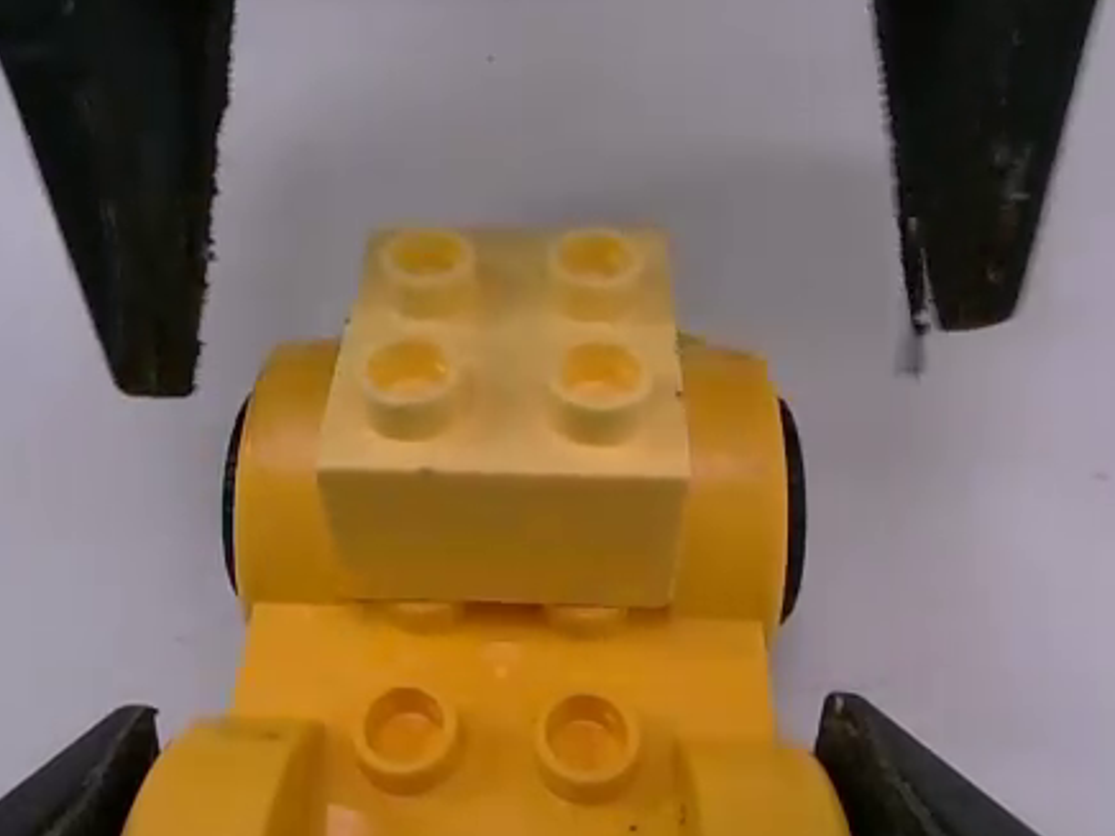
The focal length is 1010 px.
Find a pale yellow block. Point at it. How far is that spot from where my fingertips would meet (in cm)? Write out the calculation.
Where the fingertips would meet: at (491, 760), depth ≈ 9.5 cm
Pale yellow block: at (510, 494), depth ≈ 8.6 cm
Forward = object depth − fingertip depth = 8.6 − 9.5 = -0.9 cm
Right of the fingertips ≈ 0.2 cm
Down from the fingertips ≈ -2.6 cm
Straight-line distance = √(forward² + right² + down²) = √((-0.9)² + 0.2² + (-2.6)²) = 2.8 cm
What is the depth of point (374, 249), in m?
0.103
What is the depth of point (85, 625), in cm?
12.5
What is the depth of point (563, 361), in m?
0.090
